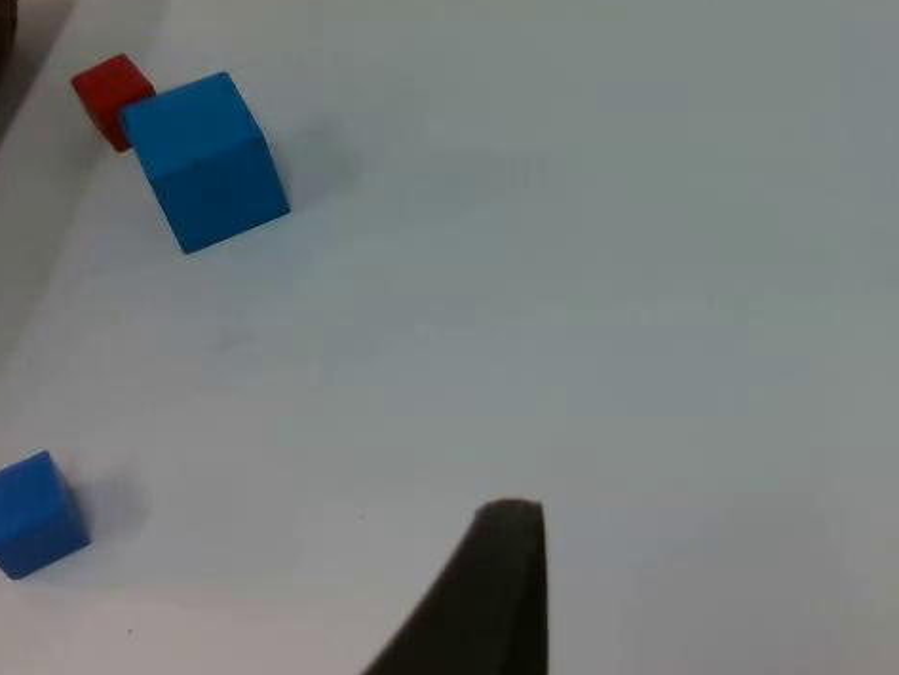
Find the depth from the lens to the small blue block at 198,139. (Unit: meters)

0.485 m

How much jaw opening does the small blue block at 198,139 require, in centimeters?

4.8 cm

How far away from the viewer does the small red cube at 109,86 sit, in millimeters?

543 mm

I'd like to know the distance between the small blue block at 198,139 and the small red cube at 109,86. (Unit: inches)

3.5 in

